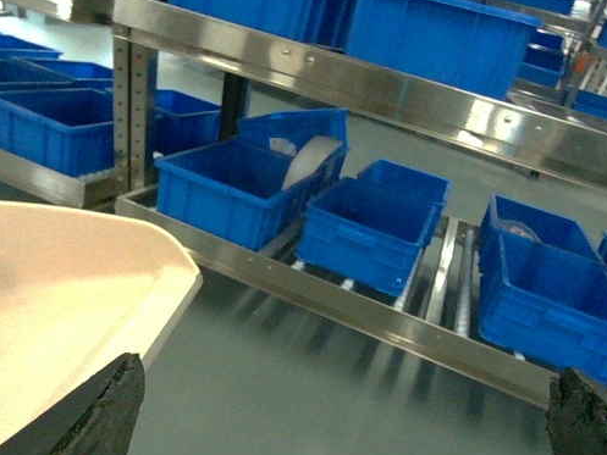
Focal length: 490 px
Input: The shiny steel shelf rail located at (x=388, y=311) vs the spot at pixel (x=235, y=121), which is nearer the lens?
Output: The shiny steel shelf rail located at (x=388, y=311), it seems.
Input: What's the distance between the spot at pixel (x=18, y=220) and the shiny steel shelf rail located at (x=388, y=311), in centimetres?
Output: Somewhere around 107.5 cm.
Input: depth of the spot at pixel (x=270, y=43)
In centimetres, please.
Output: About 102.4 cm from the camera.
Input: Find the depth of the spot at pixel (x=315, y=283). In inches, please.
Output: About 50.3 in from the camera.
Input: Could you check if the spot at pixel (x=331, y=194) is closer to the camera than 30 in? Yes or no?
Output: no
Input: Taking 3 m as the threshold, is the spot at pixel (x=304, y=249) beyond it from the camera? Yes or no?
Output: no
